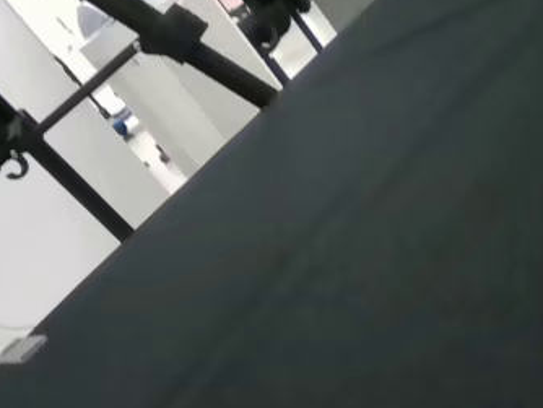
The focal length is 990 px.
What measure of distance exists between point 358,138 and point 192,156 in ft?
8.120

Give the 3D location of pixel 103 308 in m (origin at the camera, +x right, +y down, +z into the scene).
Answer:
(-0.089, 0.055, 0.540)

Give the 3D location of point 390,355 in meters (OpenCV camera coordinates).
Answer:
(0.035, 0.045, 0.290)

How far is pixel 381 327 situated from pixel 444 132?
0.449 ft

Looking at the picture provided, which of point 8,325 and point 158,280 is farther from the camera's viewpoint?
point 8,325

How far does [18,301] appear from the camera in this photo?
2.207 m

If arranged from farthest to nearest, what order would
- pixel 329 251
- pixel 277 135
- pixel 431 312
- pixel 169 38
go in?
pixel 169 38 → pixel 277 135 → pixel 329 251 → pixel 431 312

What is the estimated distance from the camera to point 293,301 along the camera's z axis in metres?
0.374

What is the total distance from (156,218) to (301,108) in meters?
0.115

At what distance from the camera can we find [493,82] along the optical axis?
431mm

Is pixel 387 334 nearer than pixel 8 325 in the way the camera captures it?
Yes

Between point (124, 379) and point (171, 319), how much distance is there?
37 mm

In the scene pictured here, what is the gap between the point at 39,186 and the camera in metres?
2.322

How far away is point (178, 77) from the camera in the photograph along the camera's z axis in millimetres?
2867

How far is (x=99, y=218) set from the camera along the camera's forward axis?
3.520 feet

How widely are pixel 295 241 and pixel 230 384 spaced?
0.095 metres

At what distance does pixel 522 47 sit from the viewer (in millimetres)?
446

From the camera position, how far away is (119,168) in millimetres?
2648

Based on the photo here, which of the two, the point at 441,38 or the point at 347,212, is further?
the point at 441,38

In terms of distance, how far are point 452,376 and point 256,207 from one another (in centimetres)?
26.5

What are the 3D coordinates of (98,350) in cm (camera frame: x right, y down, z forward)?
(-8.1, 7.0, 48.3)

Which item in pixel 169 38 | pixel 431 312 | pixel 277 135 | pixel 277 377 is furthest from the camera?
pixel 169 38

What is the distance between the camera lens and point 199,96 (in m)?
2.883
